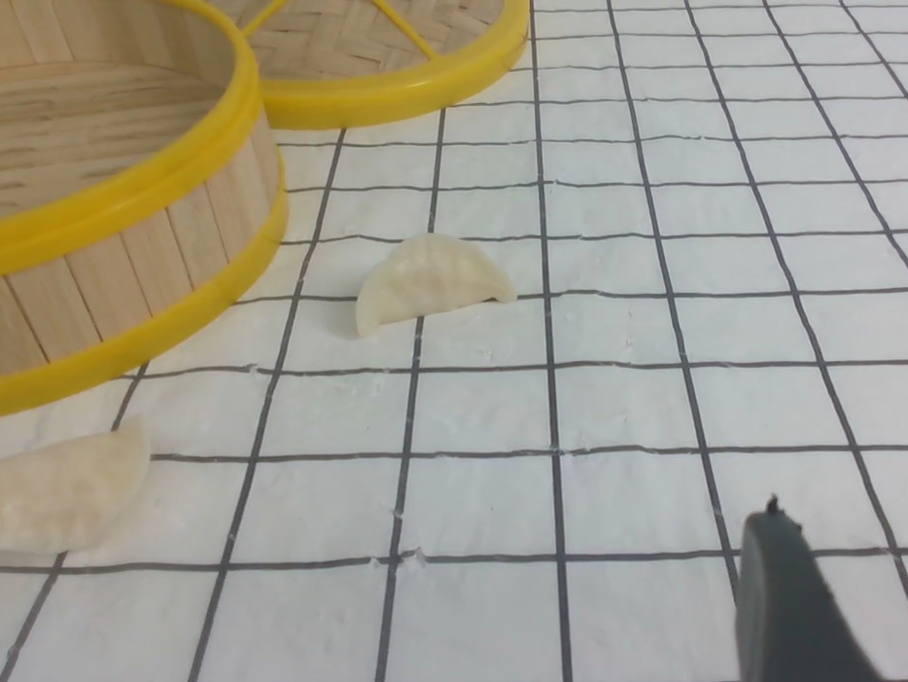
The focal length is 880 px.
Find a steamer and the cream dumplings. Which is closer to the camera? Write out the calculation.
Steamer: at (83, 244), depth: about 27.7 cm
Cream dumplings: at (40, 491), depth: about 24.9 cm
Compare the depths: 24.9 < 27.7
Closer to the camera: cream dumplings
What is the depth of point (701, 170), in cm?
39.8
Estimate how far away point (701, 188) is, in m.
0.39
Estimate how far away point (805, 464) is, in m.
0.28
